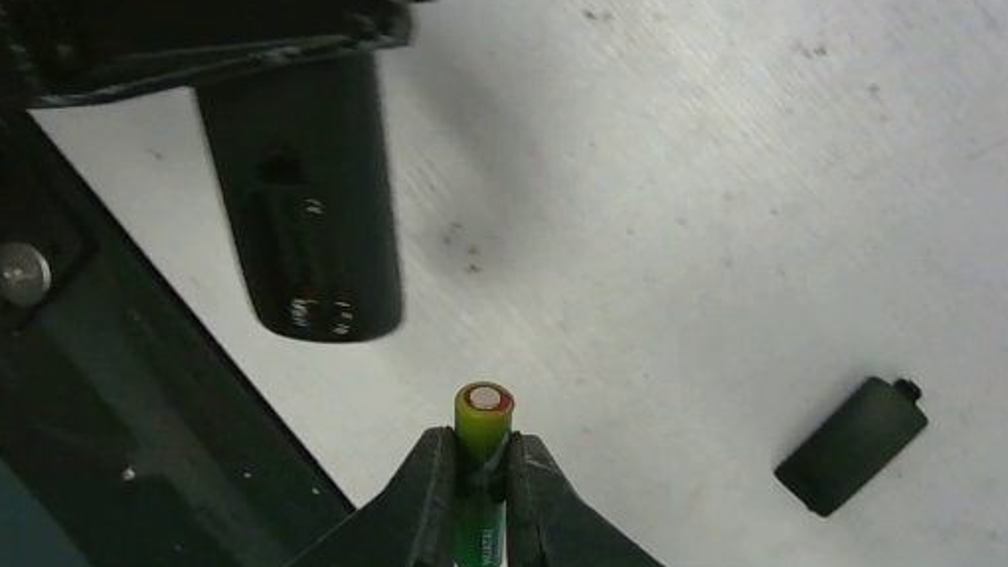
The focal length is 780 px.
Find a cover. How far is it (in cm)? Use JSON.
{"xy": [848, 445], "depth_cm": 29.4}
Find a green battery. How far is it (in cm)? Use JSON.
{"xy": [485, 407], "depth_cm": 13.6}
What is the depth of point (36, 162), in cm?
35.5
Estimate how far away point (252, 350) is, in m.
0.351
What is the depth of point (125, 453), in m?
0.375
